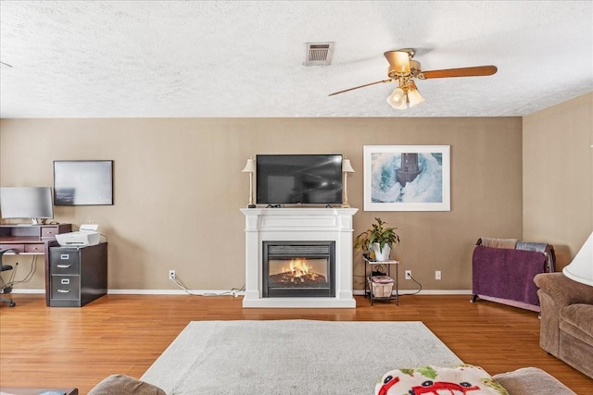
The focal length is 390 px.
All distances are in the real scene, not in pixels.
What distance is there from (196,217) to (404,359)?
10.8 feet

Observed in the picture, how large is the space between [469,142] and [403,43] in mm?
3025

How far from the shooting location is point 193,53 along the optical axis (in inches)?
119

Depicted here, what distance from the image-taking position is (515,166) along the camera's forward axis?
5.40m

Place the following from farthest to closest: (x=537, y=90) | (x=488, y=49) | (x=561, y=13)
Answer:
(x=537, y=90), (x=488, y=49), (x=561, y=13)

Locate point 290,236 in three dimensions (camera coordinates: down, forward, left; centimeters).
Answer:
(50, 505, 8)

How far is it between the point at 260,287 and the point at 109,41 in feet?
10.6

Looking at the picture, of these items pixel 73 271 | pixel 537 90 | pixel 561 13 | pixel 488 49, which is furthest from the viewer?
pixel 73 271

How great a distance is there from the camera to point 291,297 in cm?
495

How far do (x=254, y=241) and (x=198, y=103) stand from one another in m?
1.82

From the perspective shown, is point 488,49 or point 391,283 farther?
point 391,283

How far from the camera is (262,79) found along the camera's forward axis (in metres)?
3.69

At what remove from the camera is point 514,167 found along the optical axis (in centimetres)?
540

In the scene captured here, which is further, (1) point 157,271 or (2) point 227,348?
(1) point 157,271

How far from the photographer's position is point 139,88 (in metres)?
3.99

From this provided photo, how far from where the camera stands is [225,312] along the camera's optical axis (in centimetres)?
463

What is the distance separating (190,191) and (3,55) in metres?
2.70

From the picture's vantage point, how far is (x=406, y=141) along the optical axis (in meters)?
5.39

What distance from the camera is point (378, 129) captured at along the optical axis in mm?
5398

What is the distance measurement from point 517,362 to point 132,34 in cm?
384

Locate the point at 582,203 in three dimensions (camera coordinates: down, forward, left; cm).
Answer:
(6, 425, -309)

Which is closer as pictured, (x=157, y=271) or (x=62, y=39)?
(x=62, y=39)

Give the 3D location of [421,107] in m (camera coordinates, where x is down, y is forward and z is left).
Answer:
(-1.11, 4.86, -1.54)
